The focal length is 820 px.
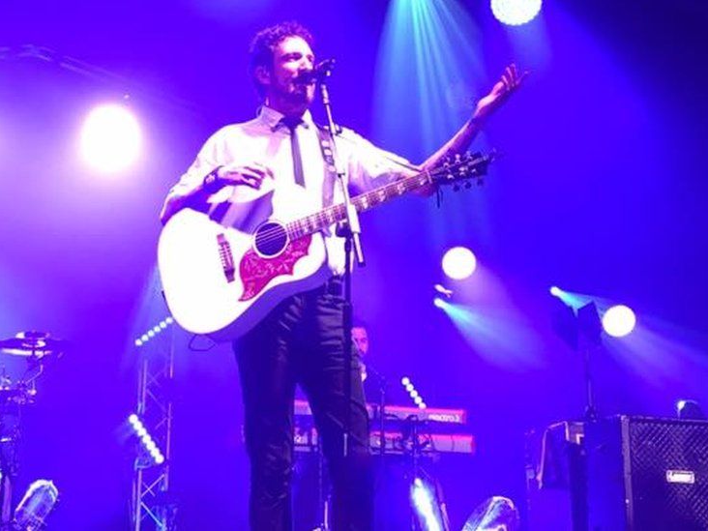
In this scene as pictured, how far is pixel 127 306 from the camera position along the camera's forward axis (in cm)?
1181

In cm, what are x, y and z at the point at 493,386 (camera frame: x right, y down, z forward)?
(189, 164, 1112)

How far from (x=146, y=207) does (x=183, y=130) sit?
4.27ft

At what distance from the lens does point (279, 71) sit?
390 centimetres

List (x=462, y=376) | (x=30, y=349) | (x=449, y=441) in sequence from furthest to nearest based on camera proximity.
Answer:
(x=462, y=376), (x=449, y=441), (x=30, y=349)

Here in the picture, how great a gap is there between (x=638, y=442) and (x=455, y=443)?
4.46m

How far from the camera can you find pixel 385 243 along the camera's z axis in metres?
11.9

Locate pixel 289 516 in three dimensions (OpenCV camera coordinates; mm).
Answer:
(-263, 1022, 3343)

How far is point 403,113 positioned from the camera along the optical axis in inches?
417

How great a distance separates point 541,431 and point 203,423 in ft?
14.7

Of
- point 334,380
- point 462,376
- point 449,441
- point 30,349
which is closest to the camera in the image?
point 334,380

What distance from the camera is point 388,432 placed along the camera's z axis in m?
8.89

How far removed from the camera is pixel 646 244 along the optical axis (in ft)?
34.0

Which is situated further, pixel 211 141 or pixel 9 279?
pixel 9 279

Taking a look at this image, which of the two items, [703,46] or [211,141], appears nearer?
[211,141]

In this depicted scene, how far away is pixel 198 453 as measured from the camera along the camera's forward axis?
960cm

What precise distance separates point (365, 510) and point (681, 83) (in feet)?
25.4

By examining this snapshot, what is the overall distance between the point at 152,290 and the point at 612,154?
638cm

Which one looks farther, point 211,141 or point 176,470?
point 176,470

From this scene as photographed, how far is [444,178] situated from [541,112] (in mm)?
6700

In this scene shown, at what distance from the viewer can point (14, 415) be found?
8483 millimetres

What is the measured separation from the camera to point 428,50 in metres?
9.64

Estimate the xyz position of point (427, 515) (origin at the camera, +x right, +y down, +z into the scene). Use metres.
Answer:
(0.73, 2.48, 8.17)
